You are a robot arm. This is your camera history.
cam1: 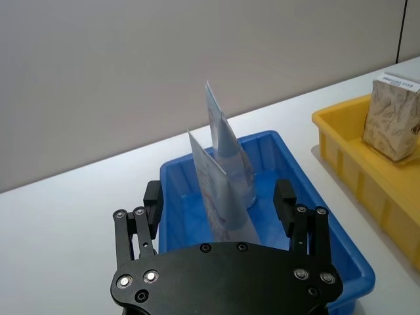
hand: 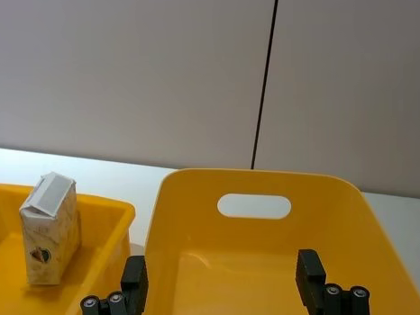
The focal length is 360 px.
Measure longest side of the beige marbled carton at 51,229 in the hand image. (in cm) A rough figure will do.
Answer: 11
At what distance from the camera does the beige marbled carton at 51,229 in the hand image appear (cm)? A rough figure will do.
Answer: 31
